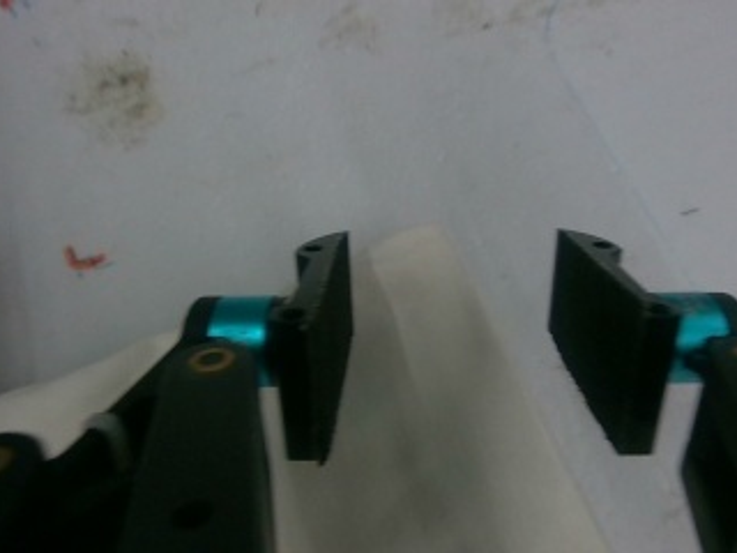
Q: Report the point-to-point distance between the spot at (245,206) and the brown stain at (118,86). Use centimetres. Number only.
A: 5.8
Q: The spot at (100,349) to the spot at (173,162), how far (centimetres)? Number only.
A: 5.5
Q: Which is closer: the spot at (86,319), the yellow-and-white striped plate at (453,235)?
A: Not in frame
